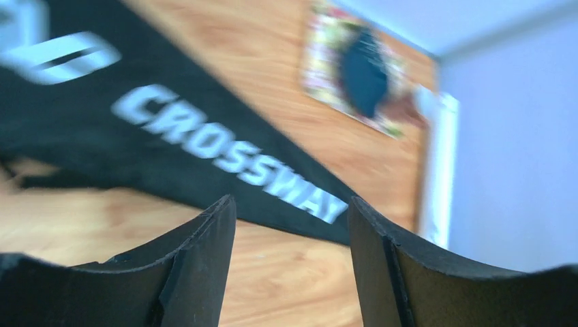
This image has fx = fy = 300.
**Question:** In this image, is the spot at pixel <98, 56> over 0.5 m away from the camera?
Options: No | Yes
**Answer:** No

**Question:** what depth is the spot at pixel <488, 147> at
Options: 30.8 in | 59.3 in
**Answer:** 30.8 in

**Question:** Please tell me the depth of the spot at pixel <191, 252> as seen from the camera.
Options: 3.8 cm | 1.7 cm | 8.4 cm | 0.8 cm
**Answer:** 8.4 cm

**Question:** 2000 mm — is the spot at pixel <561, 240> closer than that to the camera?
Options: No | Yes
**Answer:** Yes

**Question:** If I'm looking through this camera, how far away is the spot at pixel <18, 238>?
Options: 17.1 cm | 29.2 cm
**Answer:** 29.2 cm

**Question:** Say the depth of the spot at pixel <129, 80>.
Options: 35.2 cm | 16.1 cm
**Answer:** 35.2 cm

